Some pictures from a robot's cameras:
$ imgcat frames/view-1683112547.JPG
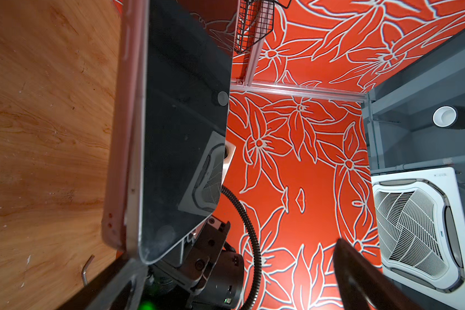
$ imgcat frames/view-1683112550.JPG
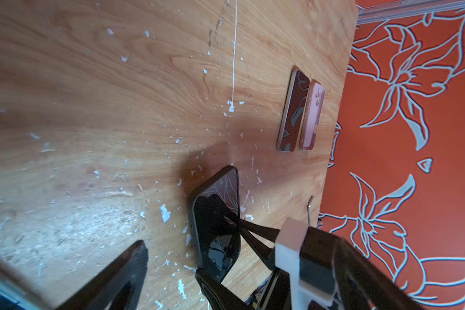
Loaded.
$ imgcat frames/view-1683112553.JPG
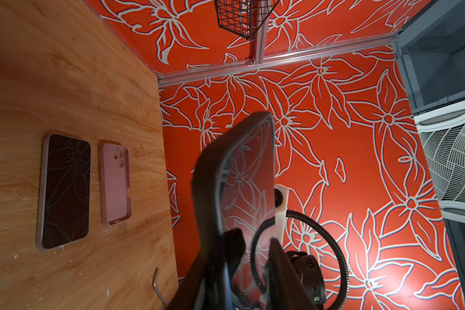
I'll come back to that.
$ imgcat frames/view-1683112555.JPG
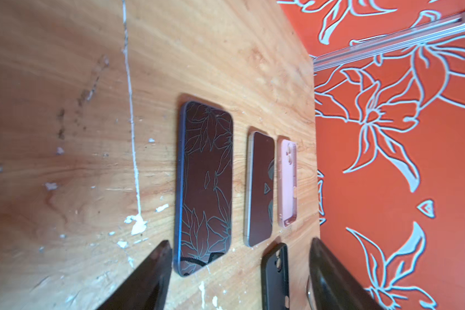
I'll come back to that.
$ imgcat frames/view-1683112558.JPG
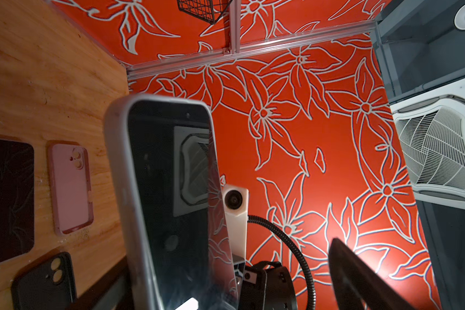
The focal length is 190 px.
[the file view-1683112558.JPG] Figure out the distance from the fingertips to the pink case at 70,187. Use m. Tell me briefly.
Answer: 0.398 m away.
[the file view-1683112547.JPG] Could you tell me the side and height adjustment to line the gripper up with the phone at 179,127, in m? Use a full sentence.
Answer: 0.027 m to the left and 0.053 m up should do it.
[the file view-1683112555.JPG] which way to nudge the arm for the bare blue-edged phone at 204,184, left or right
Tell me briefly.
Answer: It's left for the bare blue-edged phone at 204,184.
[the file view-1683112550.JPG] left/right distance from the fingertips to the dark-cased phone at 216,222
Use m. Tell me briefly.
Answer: About 0.023 m to the left, I think.
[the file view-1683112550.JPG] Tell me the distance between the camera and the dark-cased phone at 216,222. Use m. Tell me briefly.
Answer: Around 0.217 m.
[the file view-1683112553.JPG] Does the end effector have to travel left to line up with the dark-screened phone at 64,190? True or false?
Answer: true
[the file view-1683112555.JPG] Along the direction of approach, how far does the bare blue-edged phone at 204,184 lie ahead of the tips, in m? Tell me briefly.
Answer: Something like 0.087 m.
